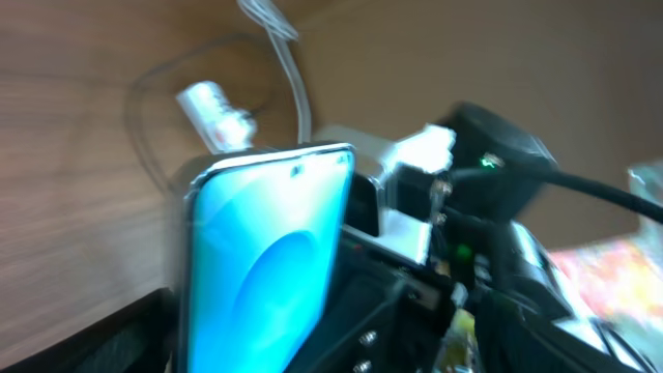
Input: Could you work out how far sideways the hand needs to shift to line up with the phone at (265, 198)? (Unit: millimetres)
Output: My estimate is 15 millimetres left.
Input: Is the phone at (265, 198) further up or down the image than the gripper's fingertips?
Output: The phone at (265, 198) is further up in the image.
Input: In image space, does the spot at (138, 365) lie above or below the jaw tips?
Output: The spot at (138, 365) appears below the jaw tips in the photo.
